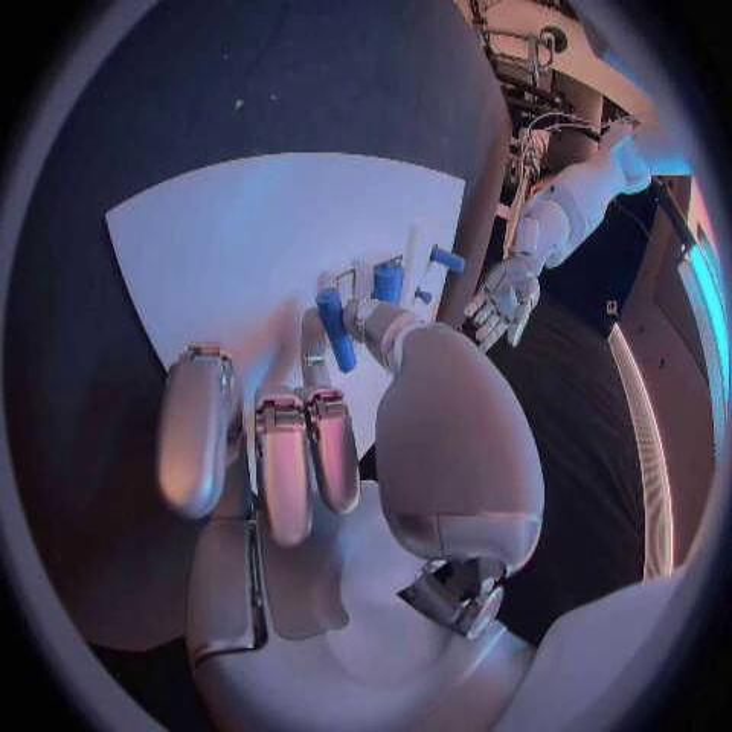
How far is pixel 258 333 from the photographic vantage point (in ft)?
0.390

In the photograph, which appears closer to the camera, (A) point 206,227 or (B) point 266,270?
(A) point 206,227

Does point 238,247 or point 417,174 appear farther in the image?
point 417,174

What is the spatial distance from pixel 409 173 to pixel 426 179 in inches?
1.43

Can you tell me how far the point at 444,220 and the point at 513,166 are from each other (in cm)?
160.4

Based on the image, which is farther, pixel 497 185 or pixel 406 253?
pixel 497 185

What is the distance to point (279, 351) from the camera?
0.137 meters

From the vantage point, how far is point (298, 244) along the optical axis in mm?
116

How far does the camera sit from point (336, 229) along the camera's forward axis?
0.132m

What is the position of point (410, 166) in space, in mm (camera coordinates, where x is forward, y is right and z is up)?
(160, 47, 153)

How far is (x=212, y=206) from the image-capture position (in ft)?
0.233

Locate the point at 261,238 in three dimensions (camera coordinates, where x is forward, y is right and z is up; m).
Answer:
(0.097, -0.055, 0.056)

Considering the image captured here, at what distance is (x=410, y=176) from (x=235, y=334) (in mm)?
189

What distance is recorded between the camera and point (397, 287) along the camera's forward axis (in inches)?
6.43

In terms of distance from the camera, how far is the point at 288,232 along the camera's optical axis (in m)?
0.108

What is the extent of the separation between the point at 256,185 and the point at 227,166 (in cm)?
1.8

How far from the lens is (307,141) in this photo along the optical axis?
9.0cm
